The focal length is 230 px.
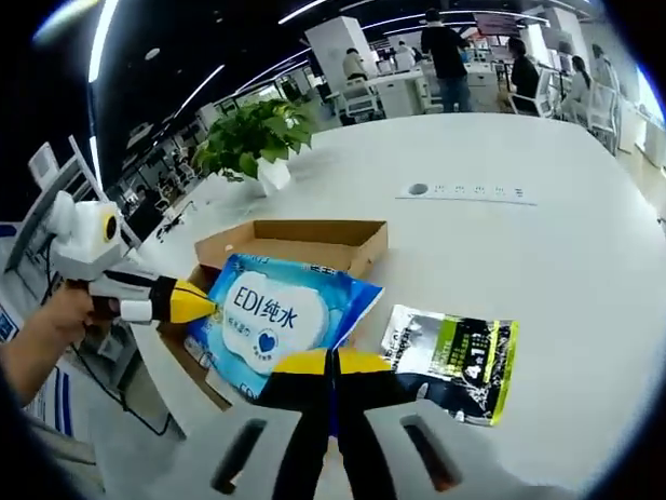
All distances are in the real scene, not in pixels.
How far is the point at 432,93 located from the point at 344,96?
48.35 inches

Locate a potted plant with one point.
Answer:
(249, 139)

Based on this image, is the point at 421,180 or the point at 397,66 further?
the point at 397,66

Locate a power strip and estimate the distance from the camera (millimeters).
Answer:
(465, 191), 371 millimeters

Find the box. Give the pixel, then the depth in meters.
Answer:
(298,240), 0.418 meters

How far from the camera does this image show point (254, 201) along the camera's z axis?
0.710 m

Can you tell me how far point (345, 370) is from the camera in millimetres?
82

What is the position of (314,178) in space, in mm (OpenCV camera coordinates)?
(-54, -211, 648)

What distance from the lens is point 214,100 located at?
4774mm

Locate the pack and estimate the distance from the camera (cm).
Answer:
(271, 318), 16.0 cm

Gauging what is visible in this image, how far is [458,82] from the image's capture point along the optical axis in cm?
168.0

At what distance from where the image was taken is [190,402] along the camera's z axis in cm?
26.0

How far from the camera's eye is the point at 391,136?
69.2cm

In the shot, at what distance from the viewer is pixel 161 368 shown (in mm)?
332

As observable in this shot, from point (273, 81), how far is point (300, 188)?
6247mm

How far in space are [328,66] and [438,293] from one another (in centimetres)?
569.9

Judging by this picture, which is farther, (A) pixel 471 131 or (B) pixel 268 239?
(A) pixel 471 131

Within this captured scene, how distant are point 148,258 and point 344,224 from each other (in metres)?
1.075

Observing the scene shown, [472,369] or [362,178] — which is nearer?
[472,369]

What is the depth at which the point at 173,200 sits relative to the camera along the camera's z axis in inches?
173.79

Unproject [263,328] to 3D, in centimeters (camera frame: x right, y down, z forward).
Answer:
(-5.1, 5.9, 15.8)
